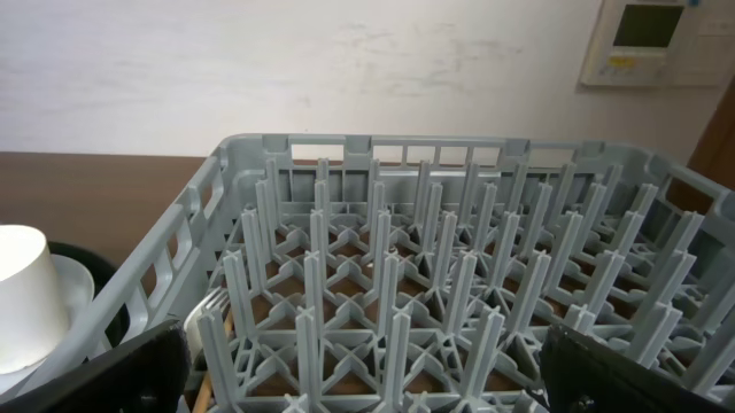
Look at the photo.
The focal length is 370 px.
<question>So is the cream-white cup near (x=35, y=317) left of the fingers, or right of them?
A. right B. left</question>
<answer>B</answer>
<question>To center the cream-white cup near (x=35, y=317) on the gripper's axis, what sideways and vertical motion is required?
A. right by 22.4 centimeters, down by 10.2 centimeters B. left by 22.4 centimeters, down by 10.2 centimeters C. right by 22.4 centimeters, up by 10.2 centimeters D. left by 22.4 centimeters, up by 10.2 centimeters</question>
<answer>B</answer>
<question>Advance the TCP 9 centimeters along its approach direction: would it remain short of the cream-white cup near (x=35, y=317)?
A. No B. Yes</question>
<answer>B</answer>
